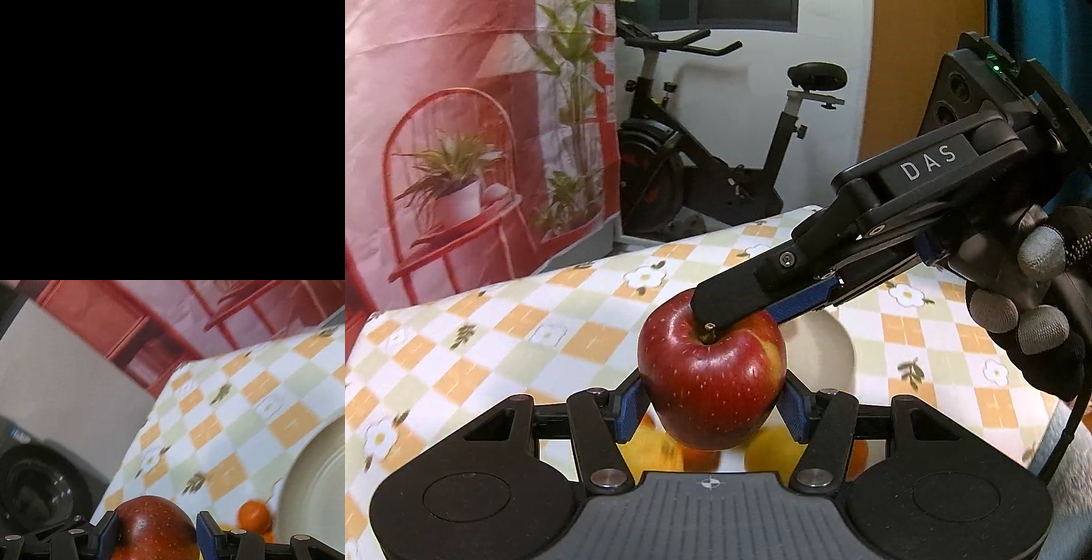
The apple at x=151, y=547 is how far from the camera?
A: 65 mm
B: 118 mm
B

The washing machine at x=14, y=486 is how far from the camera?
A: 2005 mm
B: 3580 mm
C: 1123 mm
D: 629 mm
C

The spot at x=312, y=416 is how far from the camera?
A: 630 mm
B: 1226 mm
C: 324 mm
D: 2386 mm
C

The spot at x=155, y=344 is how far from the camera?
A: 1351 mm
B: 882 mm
B

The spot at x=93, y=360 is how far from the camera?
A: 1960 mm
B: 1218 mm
B

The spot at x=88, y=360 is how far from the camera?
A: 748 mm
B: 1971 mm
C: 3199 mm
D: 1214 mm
D

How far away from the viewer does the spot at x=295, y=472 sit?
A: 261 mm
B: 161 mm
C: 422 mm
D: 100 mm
A

